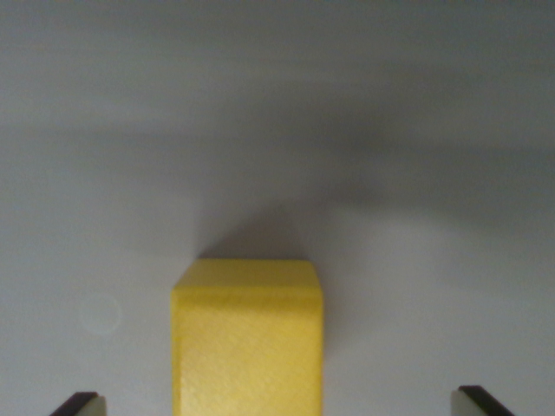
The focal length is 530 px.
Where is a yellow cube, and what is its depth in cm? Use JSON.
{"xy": [247, 315], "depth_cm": 15.4}
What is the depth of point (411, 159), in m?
0.193
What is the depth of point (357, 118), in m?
0.191
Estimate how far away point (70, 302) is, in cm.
19.8
